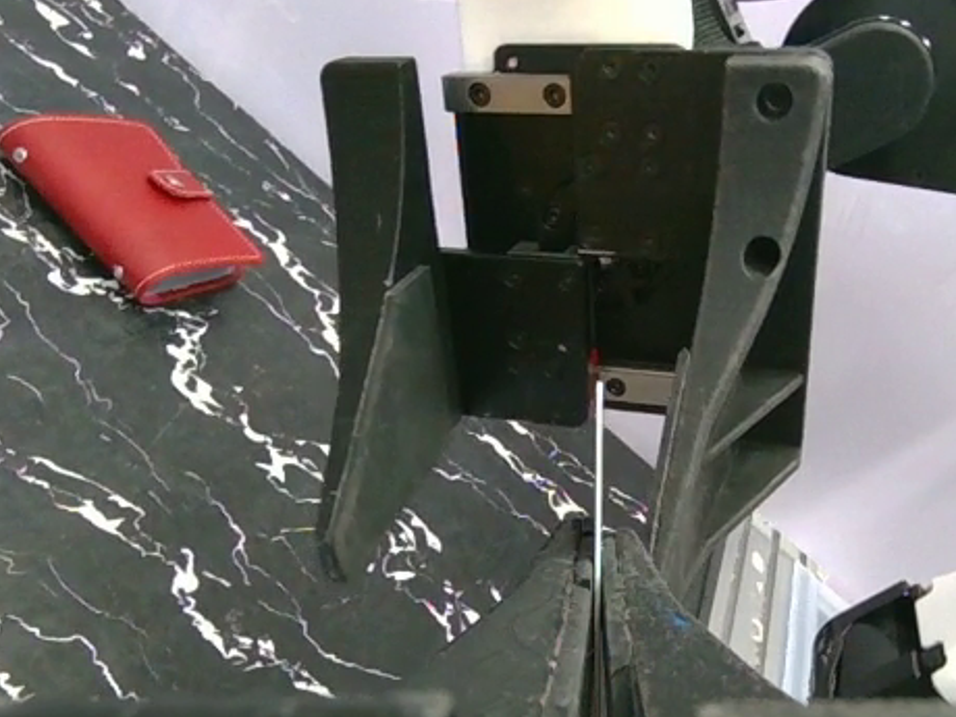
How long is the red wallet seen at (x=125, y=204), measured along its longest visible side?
Around 11.2 centimetres long.
